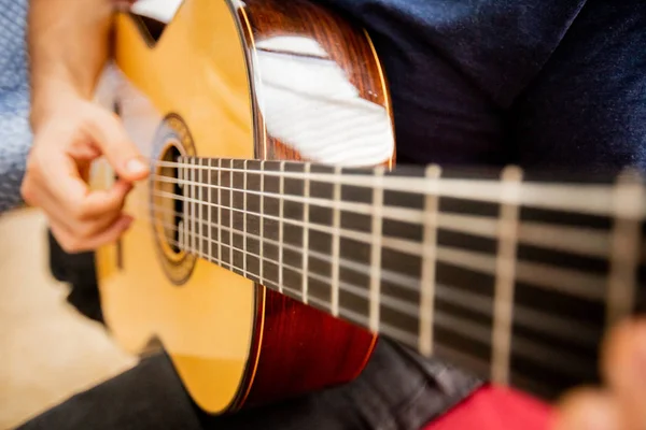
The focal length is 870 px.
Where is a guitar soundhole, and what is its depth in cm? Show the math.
Location: (171, 200)
Opposite edges: (169, 116), (176, 284)
Apparent size = √((176 − 169)² + (284 − 116)²) = 168 px
Actual size ≈ 12.5 cm
Distance = focal length × actual size / apparent size = 870 × 12.5 / 168 = 64.7 cm
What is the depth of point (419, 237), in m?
0.394
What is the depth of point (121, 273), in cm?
76.3
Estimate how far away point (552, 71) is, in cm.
55.8
